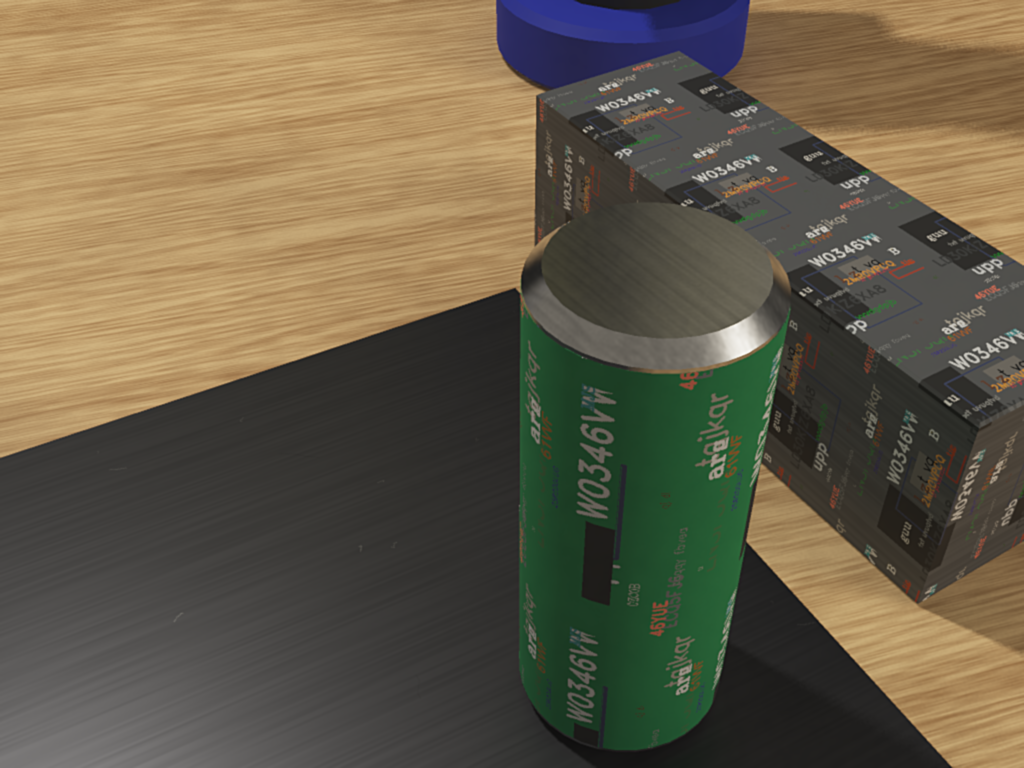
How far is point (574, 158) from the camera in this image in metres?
0.415

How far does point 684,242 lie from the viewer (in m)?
0.241

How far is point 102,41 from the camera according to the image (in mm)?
609

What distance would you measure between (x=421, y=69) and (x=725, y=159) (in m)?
0.241

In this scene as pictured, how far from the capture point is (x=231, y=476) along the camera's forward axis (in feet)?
1.244

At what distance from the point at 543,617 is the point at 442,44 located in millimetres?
396

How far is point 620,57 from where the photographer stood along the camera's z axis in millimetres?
543

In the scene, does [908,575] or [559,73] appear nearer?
[908,575]

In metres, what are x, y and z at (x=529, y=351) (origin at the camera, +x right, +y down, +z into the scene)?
(0.003, -0.006, 0.238)

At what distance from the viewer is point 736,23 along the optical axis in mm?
560

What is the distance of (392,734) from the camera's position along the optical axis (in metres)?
0.310

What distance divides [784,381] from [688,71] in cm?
13.6

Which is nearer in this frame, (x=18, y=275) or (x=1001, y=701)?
(x=1001, y=701)

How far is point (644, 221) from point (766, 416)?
0.047 metres

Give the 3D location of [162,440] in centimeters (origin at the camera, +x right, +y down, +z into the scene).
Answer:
(-11.3, 1.8, 39.2)

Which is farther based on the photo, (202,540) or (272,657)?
(202,540)

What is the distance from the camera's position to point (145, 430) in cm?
39.5

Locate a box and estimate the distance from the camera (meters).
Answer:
[866,315], 0.328 meters
